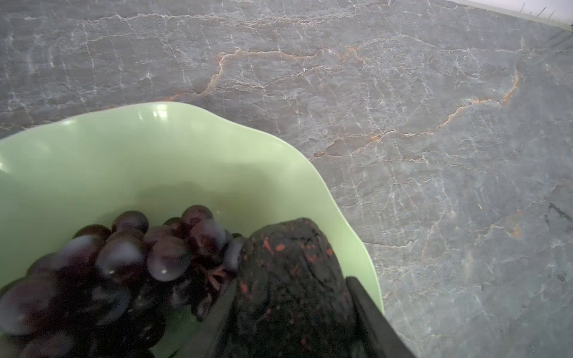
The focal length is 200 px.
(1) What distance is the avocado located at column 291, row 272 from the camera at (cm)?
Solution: 7.0
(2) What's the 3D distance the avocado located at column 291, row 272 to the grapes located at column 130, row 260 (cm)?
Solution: 7.0
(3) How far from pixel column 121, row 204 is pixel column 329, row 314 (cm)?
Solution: 13.3
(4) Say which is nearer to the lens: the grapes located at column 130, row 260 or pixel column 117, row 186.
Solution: grapes located at column 130, row 260
